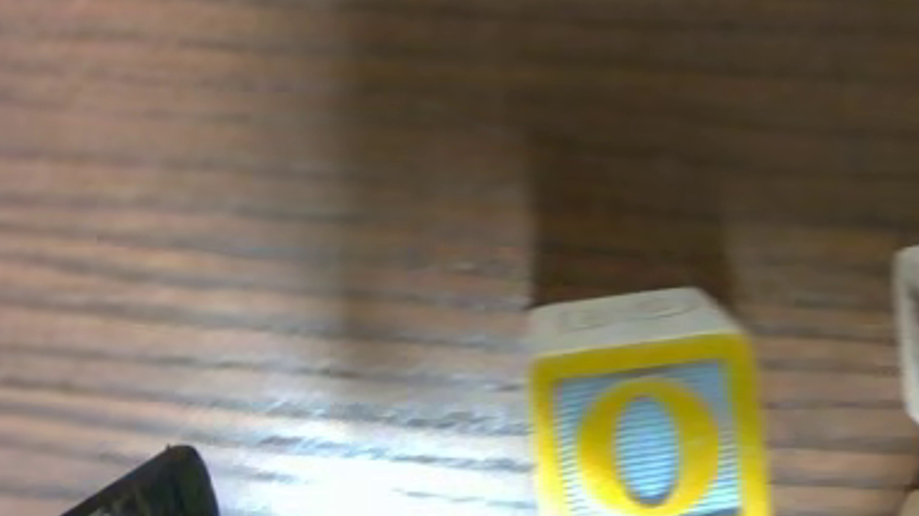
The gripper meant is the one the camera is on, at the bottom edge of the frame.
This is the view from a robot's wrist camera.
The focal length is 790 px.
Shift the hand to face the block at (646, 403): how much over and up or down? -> 0.012 metres right; 0.007 metres up.
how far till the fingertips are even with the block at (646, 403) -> 0.010 metres.
